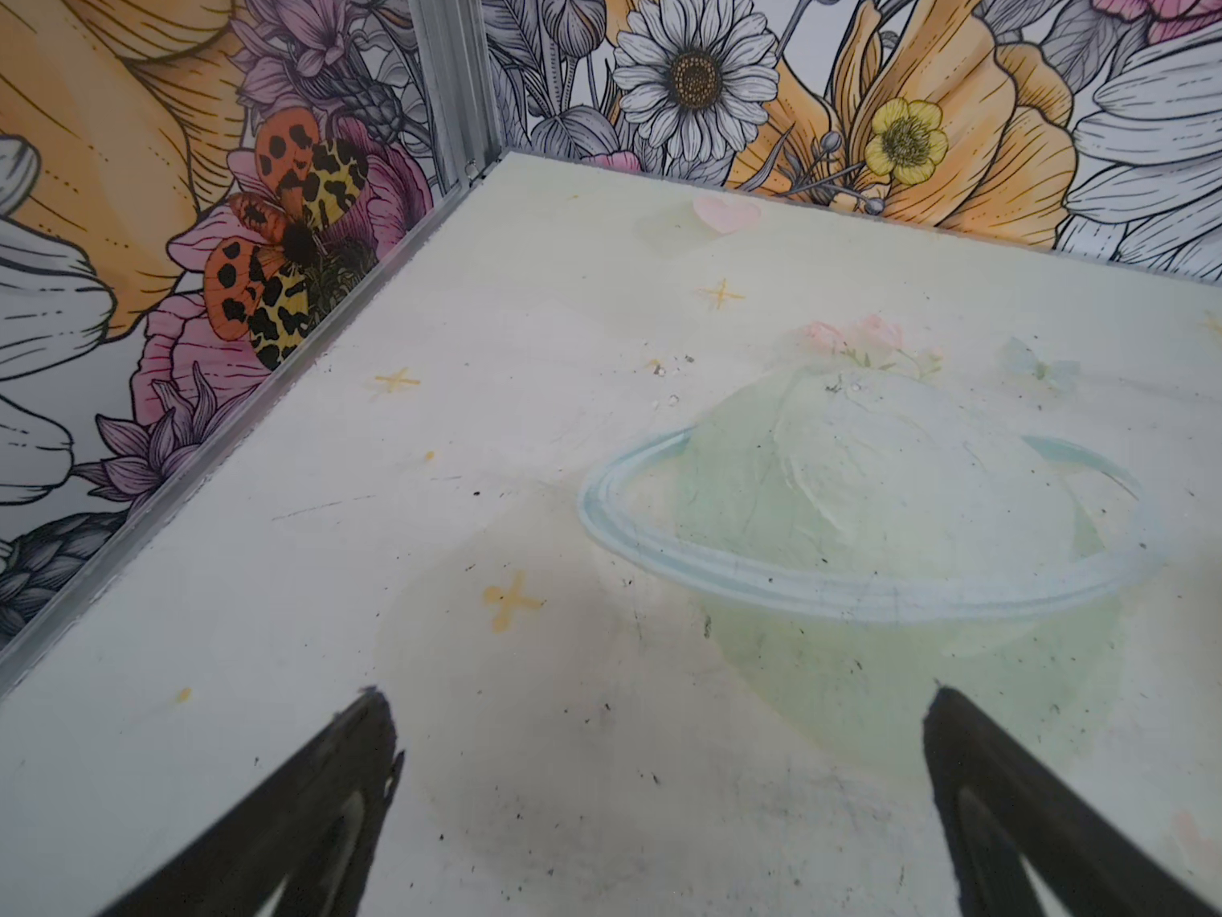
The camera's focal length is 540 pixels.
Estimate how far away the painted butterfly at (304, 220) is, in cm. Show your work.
Real size: about 14.2 cm
Edge pixels: (252, 341), (340, 138)
Apparent size = sqrt((340 - 252)^2 + (341 - 138)^2) = 221 px
Depth = focal length * real size / apparent size = 540 * 14.2 / 221 = 34.7 cm
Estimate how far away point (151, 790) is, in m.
0.173
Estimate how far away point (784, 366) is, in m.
0.315
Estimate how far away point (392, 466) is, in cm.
25.7
